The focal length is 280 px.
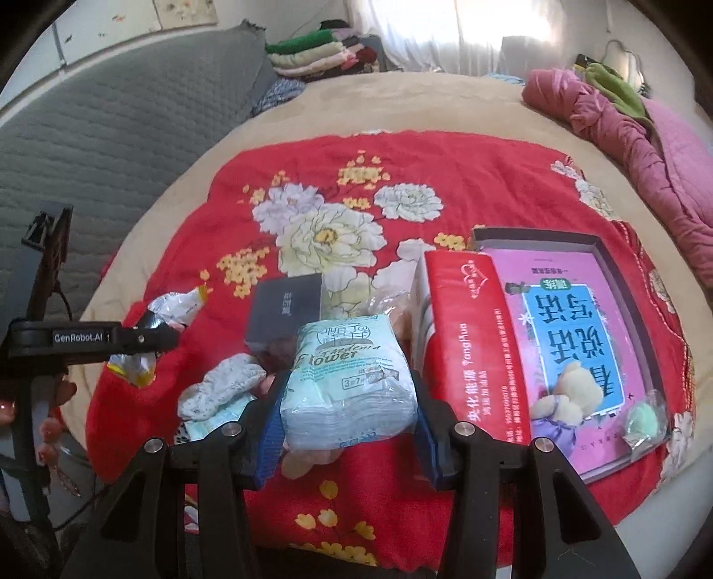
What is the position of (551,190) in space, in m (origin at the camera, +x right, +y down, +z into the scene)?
(0.356, -0.203, 0.362)

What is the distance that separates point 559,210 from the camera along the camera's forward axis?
0.344m

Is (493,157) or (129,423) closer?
(129,423)

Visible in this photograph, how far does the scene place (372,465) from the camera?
207 mm

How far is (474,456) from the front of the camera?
63mm

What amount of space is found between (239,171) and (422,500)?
665 mm

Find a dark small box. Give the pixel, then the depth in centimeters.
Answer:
(288, 312), 25.1 centimeters

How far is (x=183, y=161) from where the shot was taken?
2.342 ft

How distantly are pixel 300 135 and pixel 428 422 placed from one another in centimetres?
80.3

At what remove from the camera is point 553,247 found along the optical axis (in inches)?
11.92

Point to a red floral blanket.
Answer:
[187, 250]

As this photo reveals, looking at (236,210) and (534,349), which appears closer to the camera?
(534,349)

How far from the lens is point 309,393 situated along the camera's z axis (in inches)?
3.94

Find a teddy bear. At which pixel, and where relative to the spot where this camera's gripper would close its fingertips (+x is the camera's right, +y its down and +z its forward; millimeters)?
(564, 392), offset (187, 41, 51)

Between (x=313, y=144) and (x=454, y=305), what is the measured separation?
21.85 inches

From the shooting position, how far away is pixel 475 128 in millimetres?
574

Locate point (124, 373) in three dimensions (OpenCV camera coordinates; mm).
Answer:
(-191, 58, 168)

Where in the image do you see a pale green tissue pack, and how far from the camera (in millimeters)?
(350, 379), 100 millimeters

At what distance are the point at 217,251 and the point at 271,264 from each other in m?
0.121

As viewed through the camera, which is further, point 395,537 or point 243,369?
point 243,369

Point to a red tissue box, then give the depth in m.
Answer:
[473,339], 0.178 m

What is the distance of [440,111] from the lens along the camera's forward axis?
67.7 centimetres

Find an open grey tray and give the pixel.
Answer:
(624, 285)
